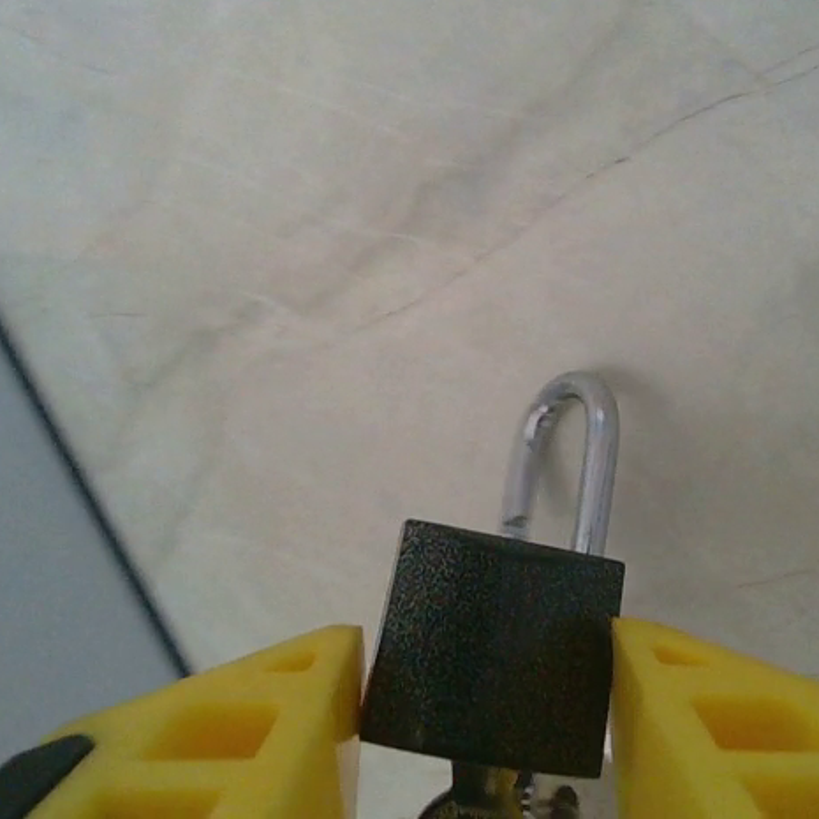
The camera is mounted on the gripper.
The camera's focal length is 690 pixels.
What's the camera's distance to the padlock located at (508, 608)?
Answer: roughly 8.9 centimetres
Tell me how to nudge the arm so it's aiming right at the padlock located at (508, 608).
Answer: right 0.3 centimetres, up 0.9 centimetres
